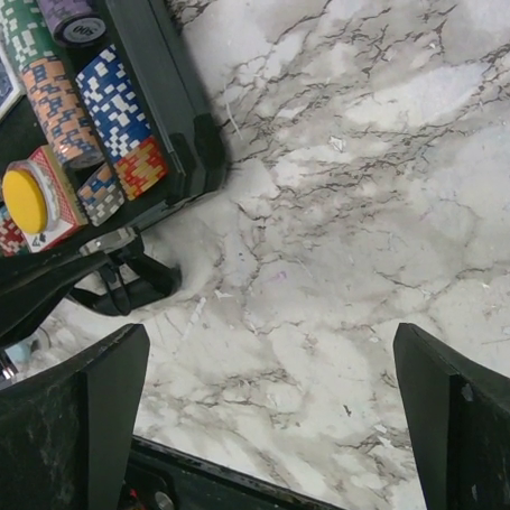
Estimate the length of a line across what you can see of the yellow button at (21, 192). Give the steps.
Actual size ~ 4.8 cm
Edges: (13, 170), (36, 232)
Apparent size = sqrt((36 - 13)**2 + (232 - 170)**2) = 66 px
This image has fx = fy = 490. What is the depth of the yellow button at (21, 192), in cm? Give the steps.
Distance = focal length * actual size / apparent size = 490 * 4.8 / 66 = 35.6 cm
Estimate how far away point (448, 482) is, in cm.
9.9
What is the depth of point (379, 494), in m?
0.35
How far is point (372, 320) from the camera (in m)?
0.31
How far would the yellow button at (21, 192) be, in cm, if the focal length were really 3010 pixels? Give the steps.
Distance = focal length * actual size / apparent size = 3010 * 4.8 / 66 = 218.9 cm
